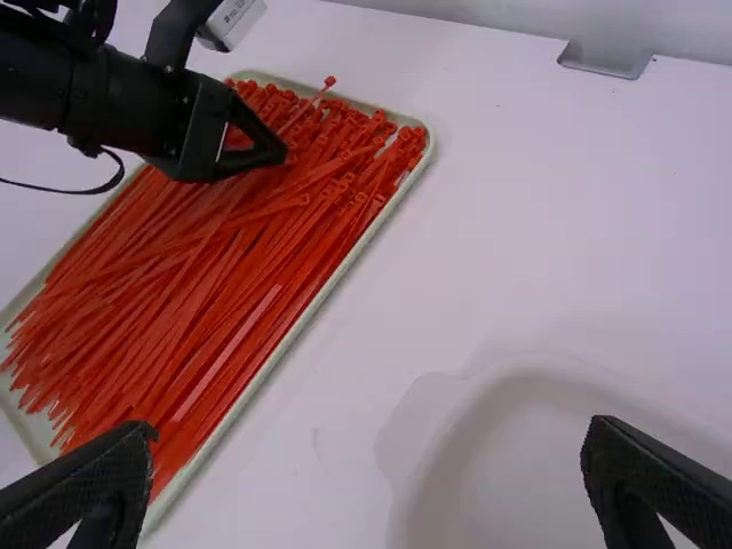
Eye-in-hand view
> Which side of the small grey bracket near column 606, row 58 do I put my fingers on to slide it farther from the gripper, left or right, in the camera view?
Left.
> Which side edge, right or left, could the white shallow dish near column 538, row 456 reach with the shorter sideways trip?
Right.
